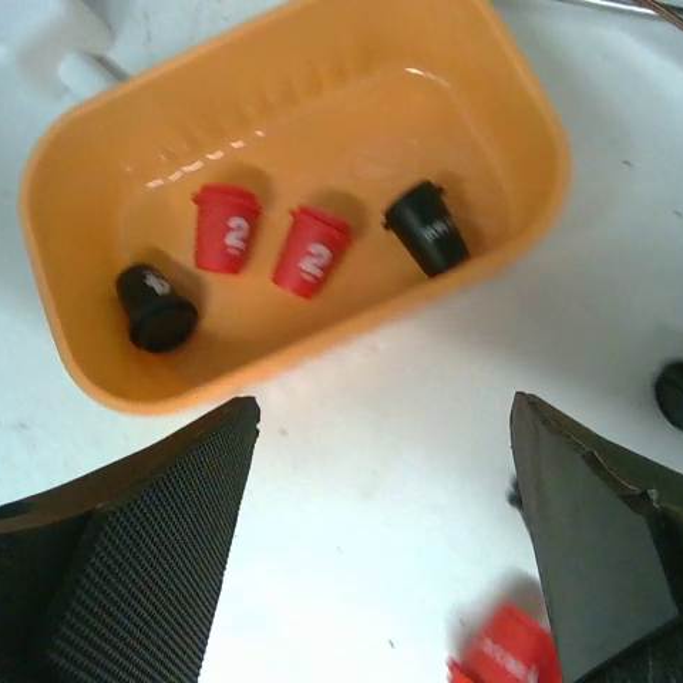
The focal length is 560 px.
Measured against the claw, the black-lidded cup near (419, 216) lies right.
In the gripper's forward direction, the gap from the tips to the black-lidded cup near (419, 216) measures 0.142 m.
